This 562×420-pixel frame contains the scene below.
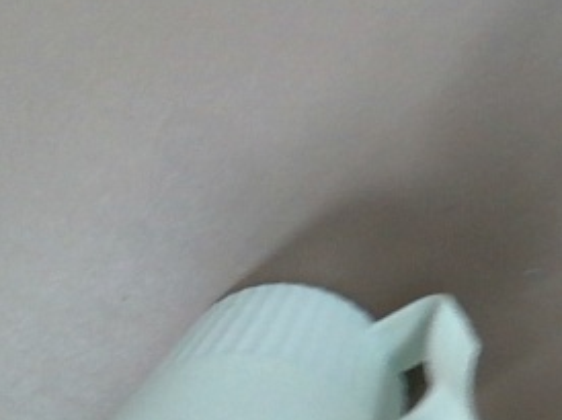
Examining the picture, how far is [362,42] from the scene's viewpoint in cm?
23.7

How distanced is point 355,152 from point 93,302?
3.99 inches

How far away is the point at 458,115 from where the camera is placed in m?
0.24

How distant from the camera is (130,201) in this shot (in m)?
0.27

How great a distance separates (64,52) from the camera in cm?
25.5

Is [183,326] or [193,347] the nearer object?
[193,347]

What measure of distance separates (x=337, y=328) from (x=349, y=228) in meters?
0.04

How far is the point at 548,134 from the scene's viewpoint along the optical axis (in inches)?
9.07

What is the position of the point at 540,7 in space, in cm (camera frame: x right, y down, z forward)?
(7.4, -5.8, 22.1)

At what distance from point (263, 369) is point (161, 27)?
0.12 metres

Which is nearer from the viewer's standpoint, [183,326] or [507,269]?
[507,269]

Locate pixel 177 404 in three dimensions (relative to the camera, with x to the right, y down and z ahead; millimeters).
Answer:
(-21, 41, 172)

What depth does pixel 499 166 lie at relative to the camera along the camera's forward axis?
237 mm

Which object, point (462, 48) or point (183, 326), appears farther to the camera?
point (183, 326)

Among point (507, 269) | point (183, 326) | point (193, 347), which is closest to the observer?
point (193, 347)

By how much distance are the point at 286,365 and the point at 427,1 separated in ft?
0.37

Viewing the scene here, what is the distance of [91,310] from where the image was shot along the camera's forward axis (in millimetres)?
277

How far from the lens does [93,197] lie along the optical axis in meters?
0.27

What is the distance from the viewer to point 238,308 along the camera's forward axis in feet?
0.75

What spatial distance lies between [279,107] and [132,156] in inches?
1.94

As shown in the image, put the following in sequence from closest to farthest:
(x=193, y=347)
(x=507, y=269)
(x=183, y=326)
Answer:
(x=193, y=347) → (x=507, y=269) → (x=183, y=326)

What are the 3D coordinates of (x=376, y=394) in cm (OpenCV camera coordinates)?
(2.5, 4.8, 20.4)
